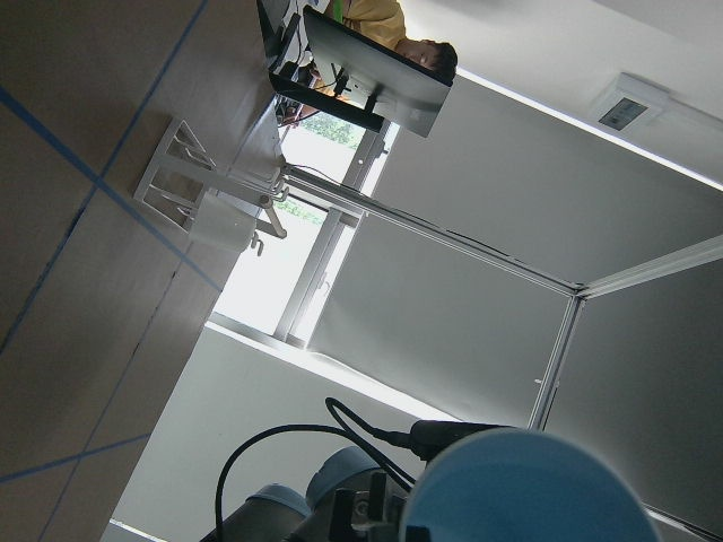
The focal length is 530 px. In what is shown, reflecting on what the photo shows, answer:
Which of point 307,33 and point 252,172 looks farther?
point 252,172

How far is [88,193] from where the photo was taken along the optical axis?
62.0 cm

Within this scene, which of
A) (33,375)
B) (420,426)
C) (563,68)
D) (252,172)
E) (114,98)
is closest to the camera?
(420,426)

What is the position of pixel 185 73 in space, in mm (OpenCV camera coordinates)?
(-244, -277, 726)

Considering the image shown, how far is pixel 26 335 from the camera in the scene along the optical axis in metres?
0.618

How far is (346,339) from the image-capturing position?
8.505 ft

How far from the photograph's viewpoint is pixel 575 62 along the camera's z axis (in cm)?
245.1

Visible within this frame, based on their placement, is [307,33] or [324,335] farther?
[324,335]

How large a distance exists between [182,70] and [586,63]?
225.2 cm

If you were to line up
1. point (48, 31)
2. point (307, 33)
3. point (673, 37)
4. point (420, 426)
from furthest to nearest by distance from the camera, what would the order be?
point (673, 37), point (307, 33), point (48, 31), point (420, 426)

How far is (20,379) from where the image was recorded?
644 mm

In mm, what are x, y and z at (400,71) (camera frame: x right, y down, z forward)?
(76, -399, 1034)

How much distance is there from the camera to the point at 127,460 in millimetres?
1212

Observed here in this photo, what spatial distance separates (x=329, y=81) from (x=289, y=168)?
0.263 metres

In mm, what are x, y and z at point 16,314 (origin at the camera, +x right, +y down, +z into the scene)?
(-385, 45, 583)

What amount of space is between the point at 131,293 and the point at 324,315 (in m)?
1.774

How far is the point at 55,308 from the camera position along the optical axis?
656 mm

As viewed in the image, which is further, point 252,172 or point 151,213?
point 252,172

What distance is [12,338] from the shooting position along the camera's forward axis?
0.594 m

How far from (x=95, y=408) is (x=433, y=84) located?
2.807ft

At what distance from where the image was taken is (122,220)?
0.728 m

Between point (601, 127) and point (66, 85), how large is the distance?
9.136ft

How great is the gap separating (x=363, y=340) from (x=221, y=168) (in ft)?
5.529
